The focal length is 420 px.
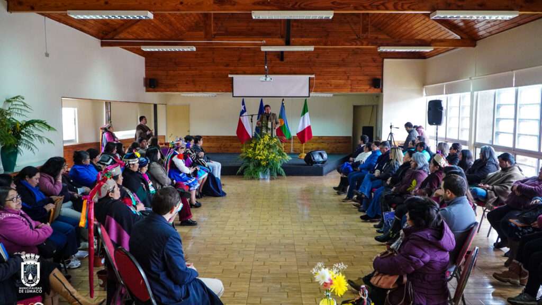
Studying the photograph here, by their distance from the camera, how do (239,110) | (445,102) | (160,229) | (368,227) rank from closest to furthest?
(160,229) → (368,227) → (445,102) → (239,110)

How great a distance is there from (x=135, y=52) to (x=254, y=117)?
15.6 feet

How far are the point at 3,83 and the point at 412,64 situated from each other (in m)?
10.1

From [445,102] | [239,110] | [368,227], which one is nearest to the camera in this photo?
[368,227]

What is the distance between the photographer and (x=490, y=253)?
4.95 m

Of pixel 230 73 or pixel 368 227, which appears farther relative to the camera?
pixel 230 73

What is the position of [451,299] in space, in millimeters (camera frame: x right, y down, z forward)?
(1338, 1094, 3135)

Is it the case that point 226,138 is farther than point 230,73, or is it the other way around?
point 226,138

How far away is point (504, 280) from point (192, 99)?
1245cm

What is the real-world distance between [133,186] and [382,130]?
29.2 feet

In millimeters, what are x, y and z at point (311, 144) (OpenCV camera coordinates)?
(1432, -271, 14930)

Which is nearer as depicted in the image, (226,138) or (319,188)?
(319,188)

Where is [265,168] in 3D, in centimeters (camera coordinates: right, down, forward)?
(-12, 38, 1034)

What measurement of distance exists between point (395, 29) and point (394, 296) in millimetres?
9799

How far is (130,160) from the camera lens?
493 cm

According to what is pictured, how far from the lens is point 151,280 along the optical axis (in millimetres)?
2562

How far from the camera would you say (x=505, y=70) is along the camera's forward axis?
25.5 ft

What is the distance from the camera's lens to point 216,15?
1188cm

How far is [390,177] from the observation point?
626 cm

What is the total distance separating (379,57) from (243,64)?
3984 mm

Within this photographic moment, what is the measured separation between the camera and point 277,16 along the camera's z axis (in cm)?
579

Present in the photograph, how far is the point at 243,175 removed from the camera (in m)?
11.2

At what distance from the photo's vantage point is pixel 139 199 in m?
5.04
